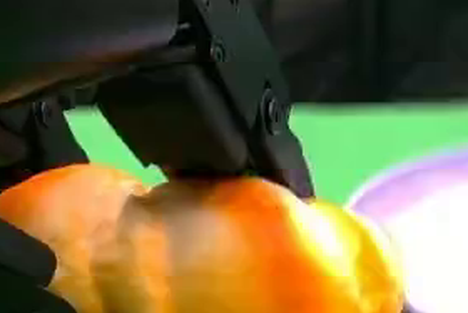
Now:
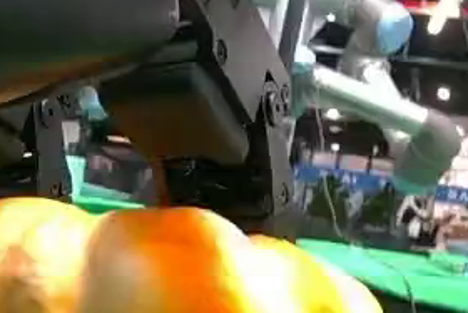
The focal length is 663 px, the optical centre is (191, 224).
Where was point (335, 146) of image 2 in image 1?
out of view
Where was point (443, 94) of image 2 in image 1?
out of view
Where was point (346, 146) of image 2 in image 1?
out of view
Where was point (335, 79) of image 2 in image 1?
out of view
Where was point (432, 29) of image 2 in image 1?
out of view
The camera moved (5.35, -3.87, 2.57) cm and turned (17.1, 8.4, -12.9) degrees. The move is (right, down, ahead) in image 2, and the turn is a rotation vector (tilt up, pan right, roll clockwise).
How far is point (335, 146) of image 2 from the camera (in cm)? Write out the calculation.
Same point in image 1: out of view, so can't triangulate
Estimated depth ≈ 539.9 cm
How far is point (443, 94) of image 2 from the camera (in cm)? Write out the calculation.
Same point in image 1: out of view, so can't triangulate
Estimated depth ≈ 614.6 cm
